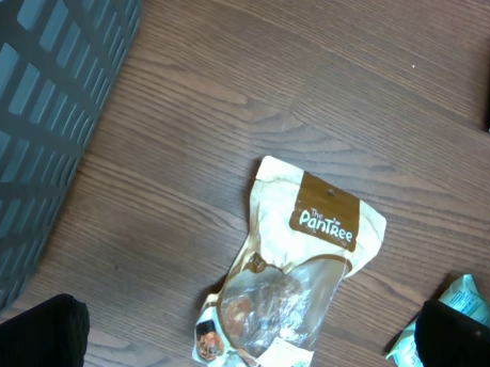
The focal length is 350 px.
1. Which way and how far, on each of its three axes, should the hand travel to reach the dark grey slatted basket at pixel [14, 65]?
To get to the dark grey slatted basket: 11 cm to the left, 5 cm up and 10 cm forward.
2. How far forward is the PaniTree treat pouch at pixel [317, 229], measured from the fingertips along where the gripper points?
21 cm or so.
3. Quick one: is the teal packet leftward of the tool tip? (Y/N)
N
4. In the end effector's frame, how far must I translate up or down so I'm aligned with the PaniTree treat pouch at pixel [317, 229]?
The up/down move of the end effector in its own frame that lines it up with the PaniTree treat pouch at pixel [317, 229] is 10 cm down.
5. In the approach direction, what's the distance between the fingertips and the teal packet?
About 21 cm, forward only.
